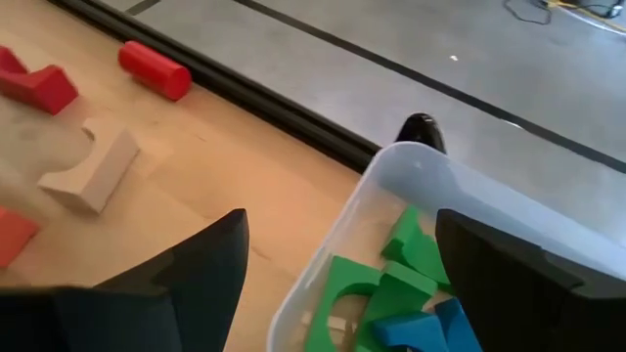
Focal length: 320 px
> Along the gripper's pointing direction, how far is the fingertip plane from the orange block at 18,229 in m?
0.086 m
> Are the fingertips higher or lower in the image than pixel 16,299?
higher
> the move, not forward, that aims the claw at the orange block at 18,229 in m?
left: 0.204 m and down: 0.051 m
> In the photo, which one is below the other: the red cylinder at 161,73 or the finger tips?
the finger tips
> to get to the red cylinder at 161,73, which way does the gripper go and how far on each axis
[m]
left: 0.140 m, up: 0.042 m and forward: 0.189 m
